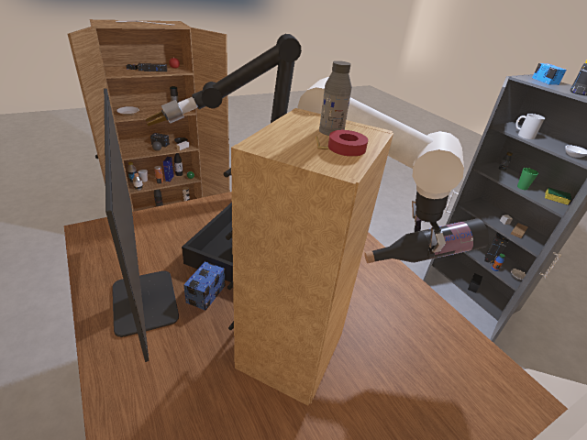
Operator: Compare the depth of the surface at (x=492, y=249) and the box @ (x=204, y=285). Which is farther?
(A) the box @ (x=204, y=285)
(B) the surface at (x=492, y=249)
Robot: B
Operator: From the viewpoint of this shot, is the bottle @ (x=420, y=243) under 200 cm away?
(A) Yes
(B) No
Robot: A
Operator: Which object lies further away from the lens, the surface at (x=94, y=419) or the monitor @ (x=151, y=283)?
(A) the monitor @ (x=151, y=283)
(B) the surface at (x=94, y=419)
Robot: A
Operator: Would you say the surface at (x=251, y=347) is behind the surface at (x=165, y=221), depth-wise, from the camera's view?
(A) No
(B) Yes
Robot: A
